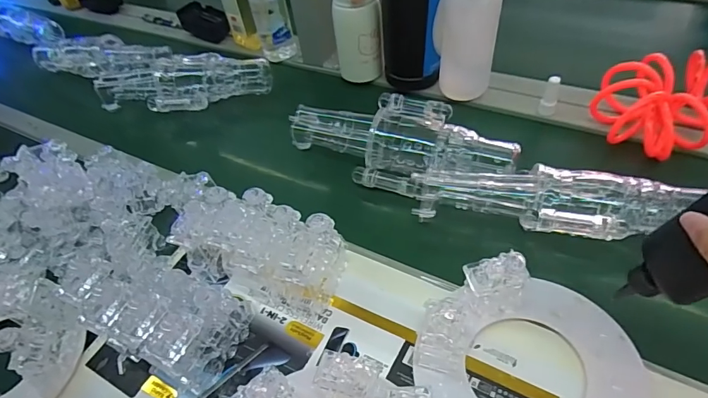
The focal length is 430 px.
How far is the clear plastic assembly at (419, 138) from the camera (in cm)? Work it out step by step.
Opposite edges: (291, 115), (520, 154)
True size ≈ 30.0 cm
Size in pixels = √((520 − 291)² + (154 − 115)²) = 232 px
Distance from the camera = focal length × true size ÷ size in pixels = 430 × 30.0 ÷ 232 = 55.6 cm
